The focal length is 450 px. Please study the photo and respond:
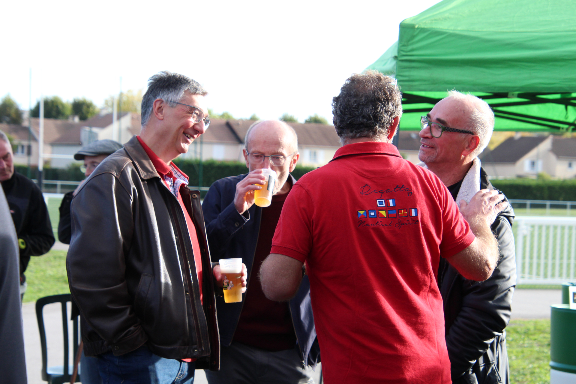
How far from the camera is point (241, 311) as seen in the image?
94.7 inches

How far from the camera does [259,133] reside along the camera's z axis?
8.75 feet

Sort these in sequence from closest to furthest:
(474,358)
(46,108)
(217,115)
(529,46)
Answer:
(474,358) → (529,46) → (217,115) → (46,108)

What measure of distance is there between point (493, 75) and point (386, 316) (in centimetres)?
183

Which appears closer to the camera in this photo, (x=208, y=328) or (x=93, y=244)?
(x=93, y=244)

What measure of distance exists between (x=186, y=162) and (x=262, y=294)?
16588 mm

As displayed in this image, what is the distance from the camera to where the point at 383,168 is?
5.43 feet

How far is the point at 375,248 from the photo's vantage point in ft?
5.23

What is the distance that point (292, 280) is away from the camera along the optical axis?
1635 millimetres

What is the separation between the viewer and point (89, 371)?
289 cm

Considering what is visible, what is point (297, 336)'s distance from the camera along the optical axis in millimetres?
2398

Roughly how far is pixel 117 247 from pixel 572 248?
802 cm

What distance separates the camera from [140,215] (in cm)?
187

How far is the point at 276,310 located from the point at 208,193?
818 mm

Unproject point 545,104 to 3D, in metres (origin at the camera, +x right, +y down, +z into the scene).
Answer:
(2.82, -0.96, 4.91)

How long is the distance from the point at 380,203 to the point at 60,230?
11.1ft

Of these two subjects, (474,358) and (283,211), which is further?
(474,358)

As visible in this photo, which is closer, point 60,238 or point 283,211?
point 283,211

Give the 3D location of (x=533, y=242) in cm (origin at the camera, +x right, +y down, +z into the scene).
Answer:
(441, 90, 805)

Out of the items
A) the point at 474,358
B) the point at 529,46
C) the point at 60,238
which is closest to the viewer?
the point at 474,358

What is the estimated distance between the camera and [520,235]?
309 inches

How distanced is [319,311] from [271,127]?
1.31 meters

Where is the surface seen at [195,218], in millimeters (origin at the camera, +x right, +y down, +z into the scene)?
(-448, 127, 2178)
